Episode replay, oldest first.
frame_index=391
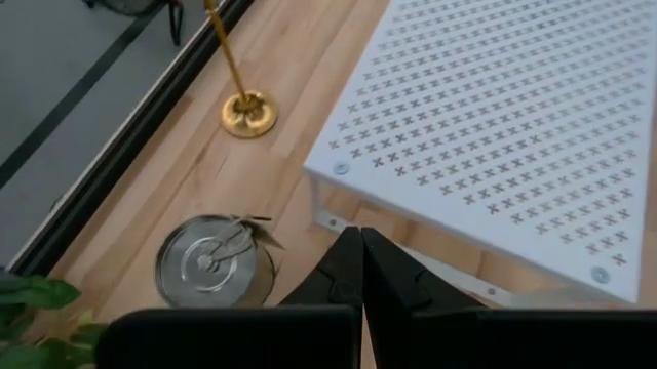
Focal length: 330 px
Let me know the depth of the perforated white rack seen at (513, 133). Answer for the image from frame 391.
0.236 meters

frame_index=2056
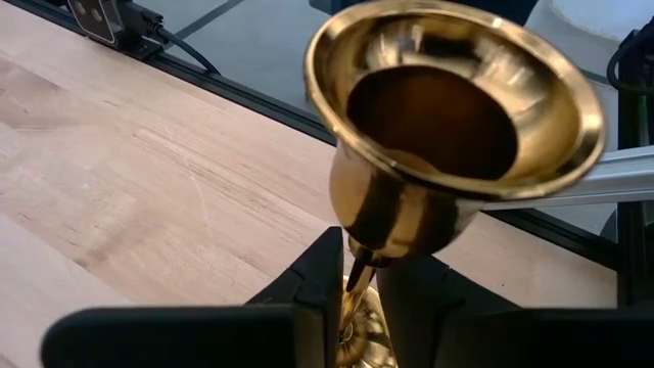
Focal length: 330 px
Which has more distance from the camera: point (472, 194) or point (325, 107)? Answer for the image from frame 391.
point (325, 107)

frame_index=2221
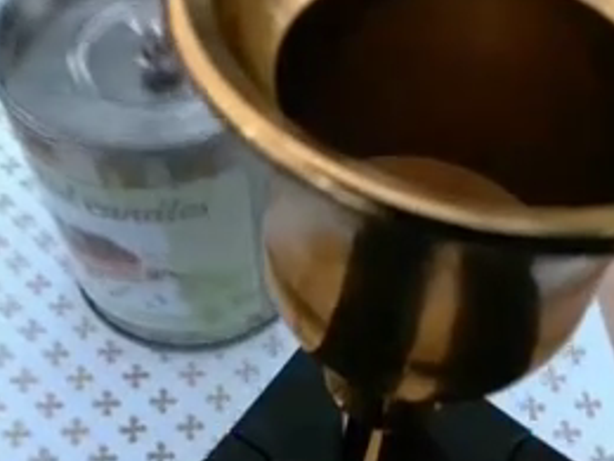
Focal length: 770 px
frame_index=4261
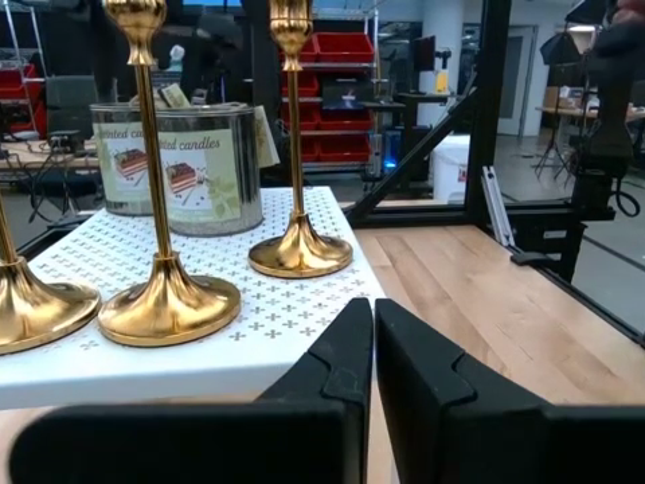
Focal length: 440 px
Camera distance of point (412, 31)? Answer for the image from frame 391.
0.269 meters

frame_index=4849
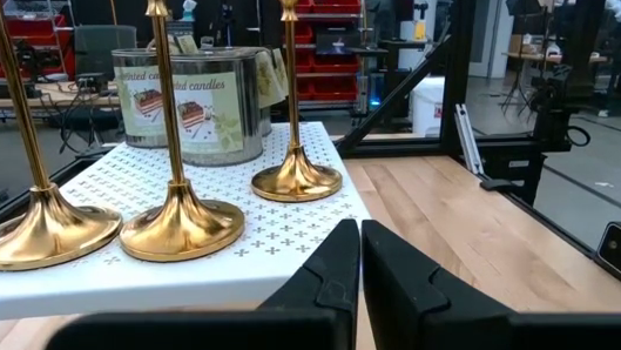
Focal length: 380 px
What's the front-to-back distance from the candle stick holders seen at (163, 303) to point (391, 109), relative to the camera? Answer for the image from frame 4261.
3.328 meters

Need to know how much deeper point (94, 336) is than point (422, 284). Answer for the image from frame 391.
0.198 meters

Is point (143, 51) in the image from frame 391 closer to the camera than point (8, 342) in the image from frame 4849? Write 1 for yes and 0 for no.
0

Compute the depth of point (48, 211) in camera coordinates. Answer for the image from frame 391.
1.226 meters

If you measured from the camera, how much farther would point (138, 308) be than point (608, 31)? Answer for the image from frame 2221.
0.123 meters

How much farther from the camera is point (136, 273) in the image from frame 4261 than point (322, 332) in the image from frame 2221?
0.192 meters

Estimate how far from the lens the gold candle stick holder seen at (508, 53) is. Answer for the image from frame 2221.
0.087 meters

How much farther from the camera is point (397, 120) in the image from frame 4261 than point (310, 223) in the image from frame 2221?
3.566 meters

